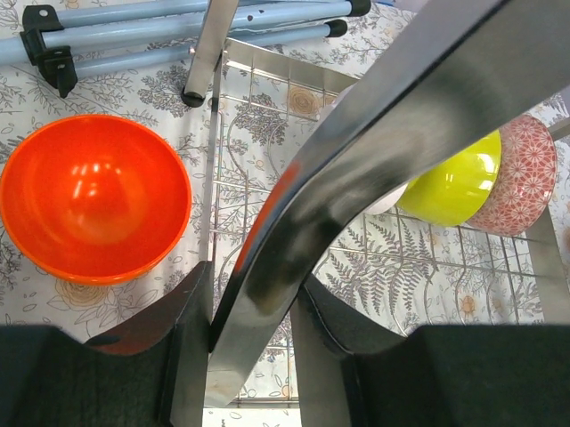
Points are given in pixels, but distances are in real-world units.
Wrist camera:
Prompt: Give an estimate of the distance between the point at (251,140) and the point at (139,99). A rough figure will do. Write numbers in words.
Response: eleven centimetres

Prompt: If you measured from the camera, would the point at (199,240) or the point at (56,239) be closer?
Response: the point at (56,239)

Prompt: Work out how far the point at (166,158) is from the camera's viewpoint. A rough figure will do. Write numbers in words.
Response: twenty-six centimetres

